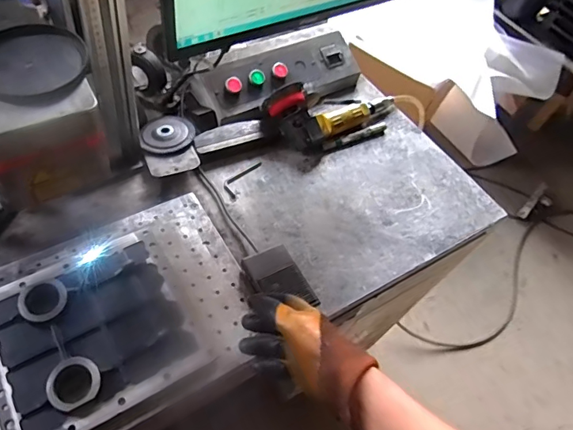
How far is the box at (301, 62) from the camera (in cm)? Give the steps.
Edge pixels: (198, 101), (353, 57)
Actual size ≈ 30.4 cm
Size in pixels = √((353 - 198)² + (101 - 57)²) = 161 px
Focal length ≈ 450 px
Depth = focal length × actual size / size in pixels = 450 × 30.4 / 161 = 85.0 cm
